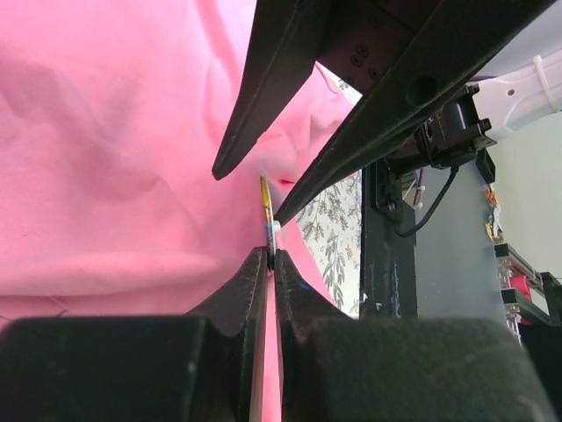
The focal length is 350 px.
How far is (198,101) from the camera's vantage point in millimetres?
308

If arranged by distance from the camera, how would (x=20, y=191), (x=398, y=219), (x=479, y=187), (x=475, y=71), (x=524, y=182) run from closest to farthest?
(x=475, y=71) → (x=20, y=191) → (x=398, y=219) → (x=479, y=187) → (x=524, y=182)

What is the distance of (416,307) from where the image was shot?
18.69 inches

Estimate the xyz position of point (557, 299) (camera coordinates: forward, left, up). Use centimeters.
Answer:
(88.4, -73.5, -22.1)

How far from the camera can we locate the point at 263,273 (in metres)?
0.12

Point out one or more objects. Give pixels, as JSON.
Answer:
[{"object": "brooch", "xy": [265, 207]}]

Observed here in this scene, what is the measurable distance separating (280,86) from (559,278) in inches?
48.35

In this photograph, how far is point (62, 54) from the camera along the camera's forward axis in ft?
0.78

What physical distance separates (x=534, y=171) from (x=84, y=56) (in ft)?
4.53

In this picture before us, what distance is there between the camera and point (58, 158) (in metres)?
0.22

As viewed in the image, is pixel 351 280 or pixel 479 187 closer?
pixel 351 280

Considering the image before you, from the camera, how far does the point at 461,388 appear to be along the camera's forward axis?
0.099 ft

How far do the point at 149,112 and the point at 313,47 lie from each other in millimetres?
169

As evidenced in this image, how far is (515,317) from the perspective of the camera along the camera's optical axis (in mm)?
730

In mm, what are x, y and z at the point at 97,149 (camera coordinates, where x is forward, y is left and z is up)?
(228, 118, 43)

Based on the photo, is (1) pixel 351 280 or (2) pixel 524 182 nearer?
(1) pixel 351 280

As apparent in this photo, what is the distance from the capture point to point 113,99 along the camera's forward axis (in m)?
0.26

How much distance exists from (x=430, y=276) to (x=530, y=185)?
0.91 meters
